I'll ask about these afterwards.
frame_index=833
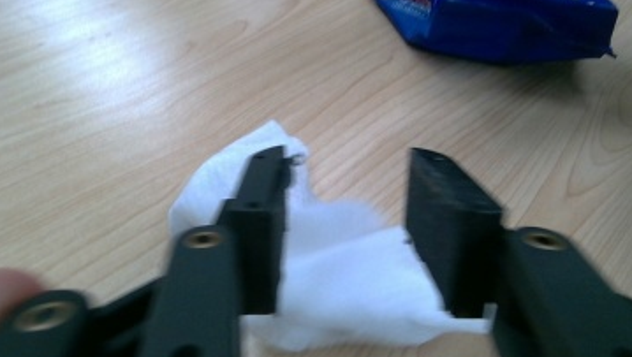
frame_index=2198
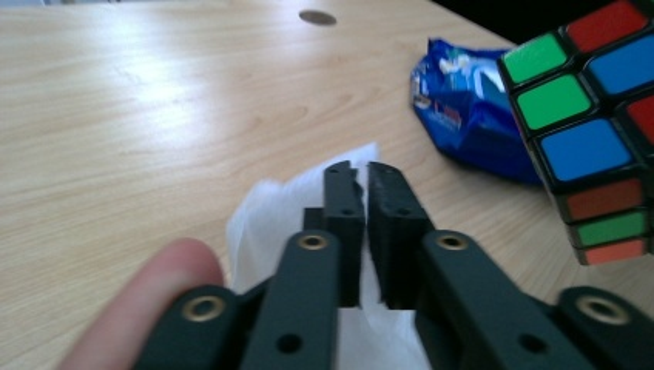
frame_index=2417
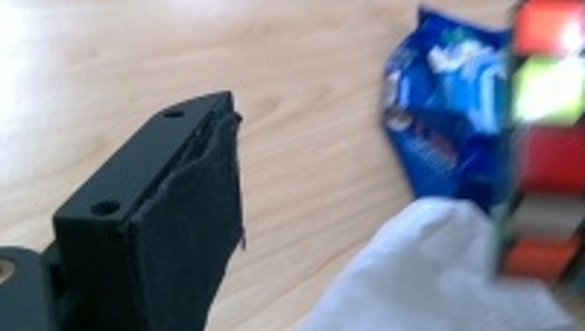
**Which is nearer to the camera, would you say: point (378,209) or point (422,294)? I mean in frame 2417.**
Point (422,294)

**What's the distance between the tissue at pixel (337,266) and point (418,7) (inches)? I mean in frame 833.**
7.3 inches

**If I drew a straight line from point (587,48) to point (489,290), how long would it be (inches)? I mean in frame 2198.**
4.2 inches

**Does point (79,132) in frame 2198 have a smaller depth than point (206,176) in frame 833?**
Nope

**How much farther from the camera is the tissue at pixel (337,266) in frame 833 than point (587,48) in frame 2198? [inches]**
1.7 inches

